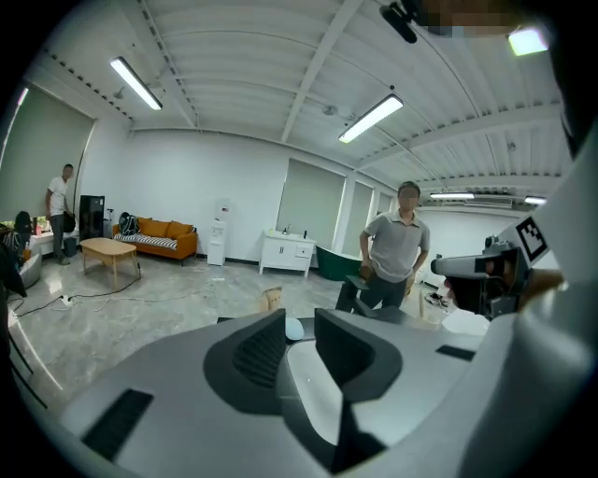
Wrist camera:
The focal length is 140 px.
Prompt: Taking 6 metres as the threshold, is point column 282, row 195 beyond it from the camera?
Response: nope

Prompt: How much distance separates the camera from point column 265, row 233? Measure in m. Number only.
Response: 2.54

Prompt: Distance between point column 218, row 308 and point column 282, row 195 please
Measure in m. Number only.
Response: 2.46

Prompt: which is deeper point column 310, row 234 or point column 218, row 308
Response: point column 310, row 234

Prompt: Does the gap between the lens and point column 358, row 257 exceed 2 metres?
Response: yep

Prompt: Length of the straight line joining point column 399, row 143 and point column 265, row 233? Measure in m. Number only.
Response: 2.75

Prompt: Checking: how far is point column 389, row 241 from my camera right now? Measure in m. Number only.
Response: 1.03

